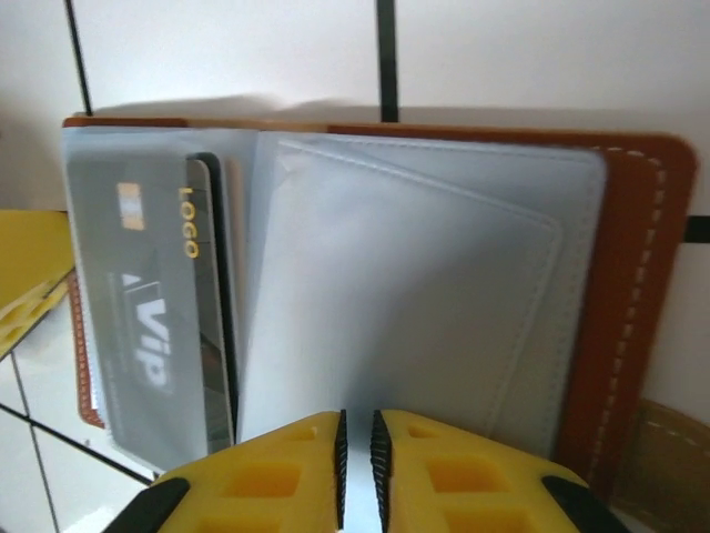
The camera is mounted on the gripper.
line length the grey card @ (145,334) to the point at (159,324) ... 7 mm
line length the point at (440,489) to the point at (485,378) ... 21 mm
line length the point at (550,17) to the point at (232,130) ... 66 mm
line length the point at (247,358) to the point at (210,47) ... 73 mm
farther of the grey card @ (145,334) and the point at (440,489) ... The grey card @ (145,334)
the point at (485,378) depth value ... 80 mm
